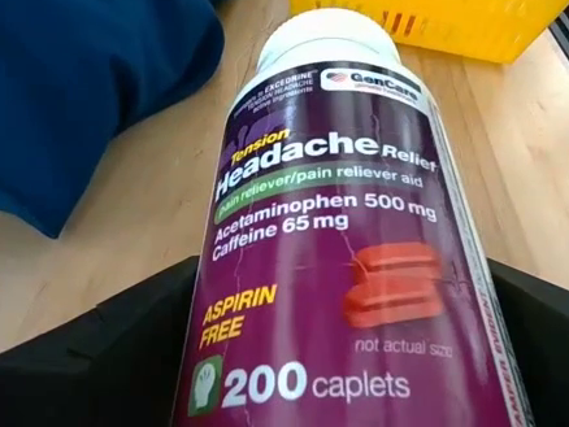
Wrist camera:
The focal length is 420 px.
**What forward advance puts the fingertips level with the dark teal cloth near [24, 77], in centimeters?**
1.9 centimeters

**How much space is there between your fingertips and the purple label near [328, 231]?
(A) 4.4 centimeters (B) 9.0 centimeters (C) 18.2 centimeters (D) 2.2 centimeters**
(A) 4.4 centimeters

**Which way should you move, and how far in each direction, so you point directly at the dark teal cloth near [24, 77]?
(A) left: 8.4 centimeters, up: 4.7 centimeters (B) left: 8.4 centimeters, down: 4.7 centimeters (C) right: 8.4 centimeters, down: 4.7 centimeters (D) right: 8.4 centimeters, up: 4.7 centimeters**
(A) left: 8.4 centimeters, up: 4.7 centimeters

